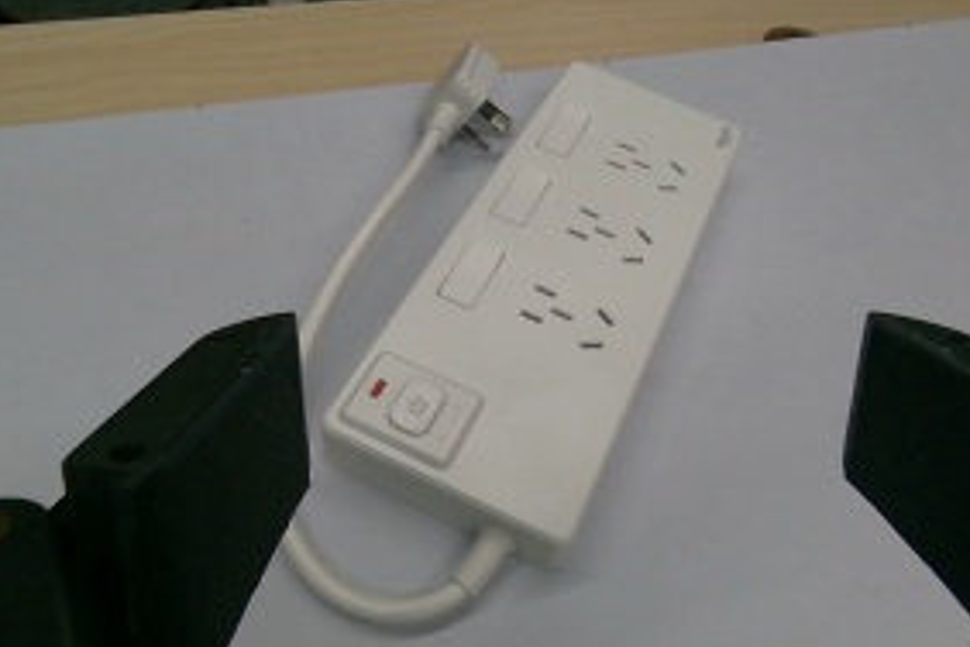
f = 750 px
Query: Measure the width of the power strip from the image. A rough figure will do. Spell it out.
Result: Eight centimetres
Query: Could you estimate how far the power strip is from the camera? A rough figure will do. Spell it out.
Result: Twenty-four centimetres
Query: Looking at this photo, what's the depth of the plug @ (462, 111)? A rough figure will do. Spell it out.
Result: Thirty-two centimetres
